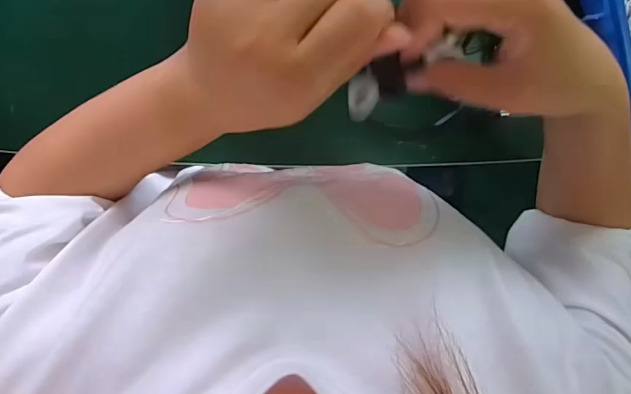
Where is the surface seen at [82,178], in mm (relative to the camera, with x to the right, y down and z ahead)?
(-151, -6, 266)

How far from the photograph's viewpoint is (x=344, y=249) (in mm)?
239

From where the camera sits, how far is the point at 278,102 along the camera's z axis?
0.652 ft

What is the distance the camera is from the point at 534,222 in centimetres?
33.6

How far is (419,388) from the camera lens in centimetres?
19.5

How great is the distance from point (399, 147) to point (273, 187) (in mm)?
178

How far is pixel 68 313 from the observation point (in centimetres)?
19.0

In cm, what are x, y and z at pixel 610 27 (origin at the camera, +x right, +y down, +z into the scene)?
(29.6, -14.3, 34.6)

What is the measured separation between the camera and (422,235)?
0.820 feet

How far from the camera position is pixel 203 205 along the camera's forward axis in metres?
0.248

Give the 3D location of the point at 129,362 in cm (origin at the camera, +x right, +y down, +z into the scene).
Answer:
(-8.3, 8.2, 18.8)

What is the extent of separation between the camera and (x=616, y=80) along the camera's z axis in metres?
0.208

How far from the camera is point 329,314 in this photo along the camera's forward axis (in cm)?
22.1
